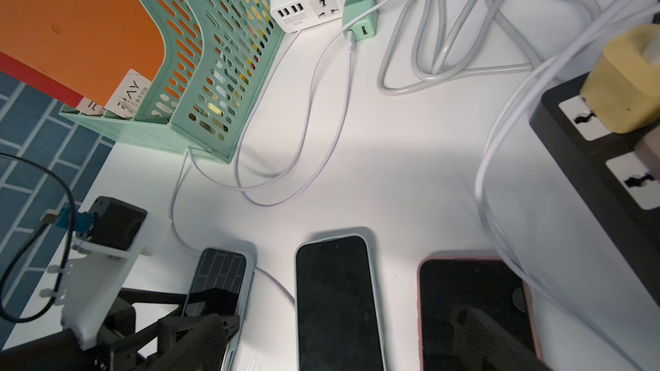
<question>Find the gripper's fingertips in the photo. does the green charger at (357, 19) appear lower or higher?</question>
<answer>higher</answer>
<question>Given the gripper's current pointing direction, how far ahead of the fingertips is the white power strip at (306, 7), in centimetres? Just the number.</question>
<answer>35.3</answer>
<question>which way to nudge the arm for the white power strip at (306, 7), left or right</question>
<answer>left</answer>
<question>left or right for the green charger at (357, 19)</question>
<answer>right</answer>
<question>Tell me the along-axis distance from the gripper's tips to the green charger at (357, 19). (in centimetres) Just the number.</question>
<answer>30.8</answer>
